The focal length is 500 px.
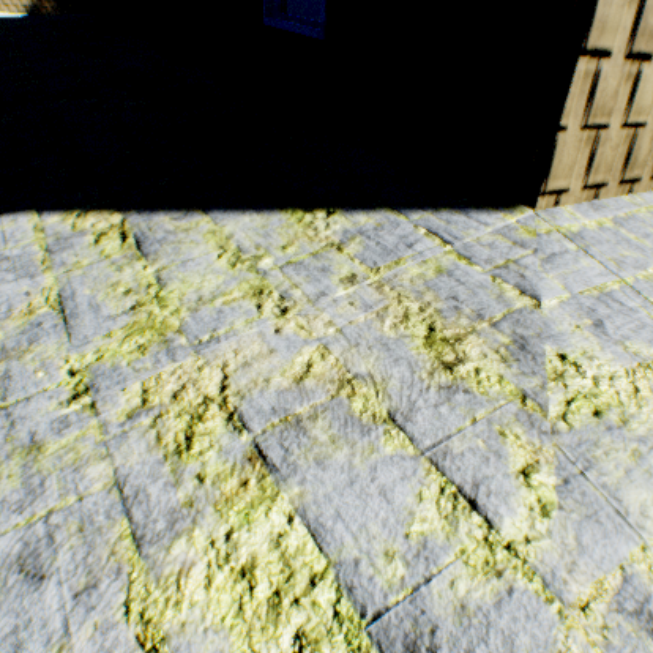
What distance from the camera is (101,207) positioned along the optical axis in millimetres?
2794

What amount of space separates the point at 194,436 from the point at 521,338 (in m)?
1.07

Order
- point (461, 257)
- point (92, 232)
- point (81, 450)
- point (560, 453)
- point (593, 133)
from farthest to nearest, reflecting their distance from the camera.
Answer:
point (92, 232), point (593, 133), point (461, 257), point (81, 450), point (560, 453)

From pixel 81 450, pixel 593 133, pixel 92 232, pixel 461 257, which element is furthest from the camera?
pixel 92 232

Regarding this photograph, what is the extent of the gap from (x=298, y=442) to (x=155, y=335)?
756mm

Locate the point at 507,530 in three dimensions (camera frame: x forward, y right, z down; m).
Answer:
(1.15, 0.42, 0.47)

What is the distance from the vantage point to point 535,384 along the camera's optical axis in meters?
1.48

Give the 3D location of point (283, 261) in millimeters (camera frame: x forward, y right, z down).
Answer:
(2176, -176, -283)

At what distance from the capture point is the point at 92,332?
1.94 meters

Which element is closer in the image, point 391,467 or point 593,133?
point 391,467

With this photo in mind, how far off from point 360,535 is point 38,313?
157cm

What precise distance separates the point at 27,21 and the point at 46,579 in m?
11.1

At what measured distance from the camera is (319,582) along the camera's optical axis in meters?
1.13

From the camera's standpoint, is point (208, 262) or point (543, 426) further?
point (208, 262)

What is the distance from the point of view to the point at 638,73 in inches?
84.1

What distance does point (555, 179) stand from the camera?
7.33ft

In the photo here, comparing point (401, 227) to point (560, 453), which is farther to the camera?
point (401, 227)

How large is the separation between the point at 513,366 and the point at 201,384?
99cm

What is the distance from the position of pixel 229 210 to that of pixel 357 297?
1.03m

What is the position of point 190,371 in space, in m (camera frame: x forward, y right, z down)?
(1.72, -0.44, 0.14)

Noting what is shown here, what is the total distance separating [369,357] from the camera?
1661mm

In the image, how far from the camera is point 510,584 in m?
1.07

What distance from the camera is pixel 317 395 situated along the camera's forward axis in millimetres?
1561
